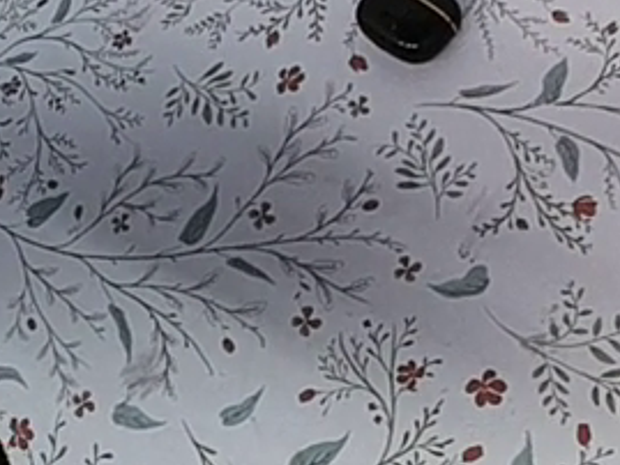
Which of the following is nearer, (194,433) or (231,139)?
(194,433)

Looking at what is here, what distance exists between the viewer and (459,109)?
0.385m

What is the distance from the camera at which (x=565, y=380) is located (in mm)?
326

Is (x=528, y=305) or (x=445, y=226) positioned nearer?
(x=528, y=305)

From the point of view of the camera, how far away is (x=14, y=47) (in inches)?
20.39

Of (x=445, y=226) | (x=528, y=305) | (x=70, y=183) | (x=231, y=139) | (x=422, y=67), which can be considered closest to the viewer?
(x=528, y=305)

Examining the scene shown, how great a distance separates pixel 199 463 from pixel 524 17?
280 mm

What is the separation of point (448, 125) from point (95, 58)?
23.7 cm

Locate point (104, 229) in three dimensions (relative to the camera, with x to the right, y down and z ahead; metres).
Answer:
(-0.117, -0.002, 0.437)

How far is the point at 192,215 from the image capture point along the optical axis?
0.419 m

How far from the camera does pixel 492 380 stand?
13.29 inches

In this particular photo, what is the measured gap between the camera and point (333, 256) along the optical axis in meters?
0.383

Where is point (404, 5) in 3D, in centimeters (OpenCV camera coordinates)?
(4.9, -11.5, 38.8)

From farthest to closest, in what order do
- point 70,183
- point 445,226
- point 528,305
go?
1. point 70,183
2. point 445,226
3. point 528,305

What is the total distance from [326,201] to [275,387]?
0.096 metres

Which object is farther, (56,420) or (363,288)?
(56,420)

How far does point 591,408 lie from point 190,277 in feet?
0.692

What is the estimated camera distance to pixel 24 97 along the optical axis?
0.497 metres

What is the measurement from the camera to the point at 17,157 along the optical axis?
48.0cm

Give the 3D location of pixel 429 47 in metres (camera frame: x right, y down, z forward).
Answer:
(0.062, -0.094, 0.389)

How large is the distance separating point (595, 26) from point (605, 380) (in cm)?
17.7

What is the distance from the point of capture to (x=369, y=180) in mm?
389

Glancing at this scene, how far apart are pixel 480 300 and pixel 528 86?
0.110 m
